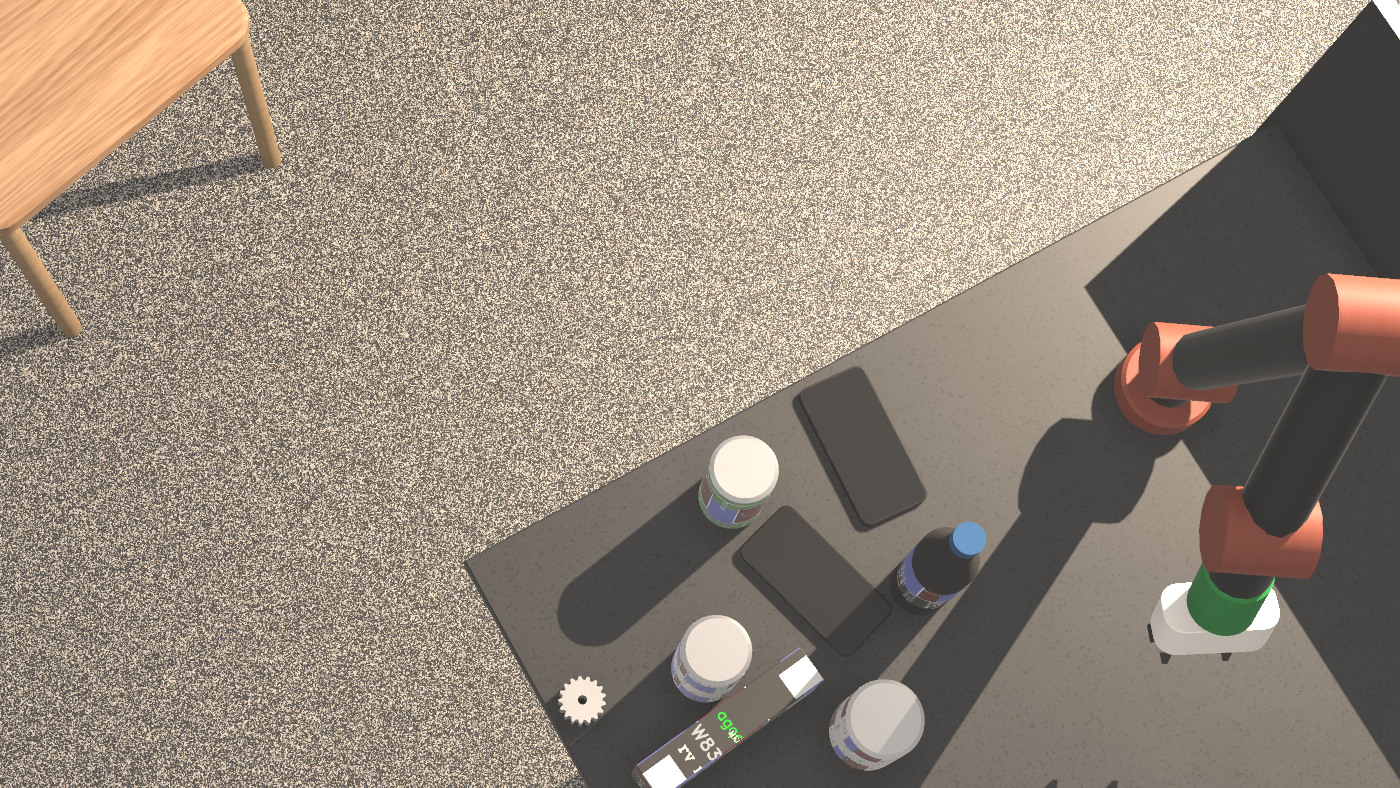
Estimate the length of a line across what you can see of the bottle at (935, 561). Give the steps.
Real size ≈ 5.8 cm
Endpoints: (917, 544), (962, 588)
Size in the image = √((962 - 917)² + (588 - 544)²) = 63 px
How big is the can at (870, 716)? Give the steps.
Real size ≈ 7.2 cm
Endpoints: (853, 693), (900, 757)
Size in the image = √((900 - 853)² + (757 - 693)²) = 79 px
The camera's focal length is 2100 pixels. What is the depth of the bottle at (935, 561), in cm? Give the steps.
Distance = focal length · real size / size in the image = 2100 · 5.8 / 63 = 193.3 cm
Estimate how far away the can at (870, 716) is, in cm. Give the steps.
Distance = focal length · real size / size in the image = 2100 · 7.2 / 79 = 191.4 cm
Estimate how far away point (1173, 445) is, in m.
2.147
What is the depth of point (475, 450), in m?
3.016
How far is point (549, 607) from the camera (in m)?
2.043
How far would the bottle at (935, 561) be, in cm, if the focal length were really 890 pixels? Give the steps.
Distance = focal length · real size / size in the image = 890 · 5.8 / 63 = 81.9 cm
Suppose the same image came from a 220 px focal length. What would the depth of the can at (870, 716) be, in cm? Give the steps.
Distance = focal length · real size / size in the image = 220 · 7.2 / 79 = 20.1 cm
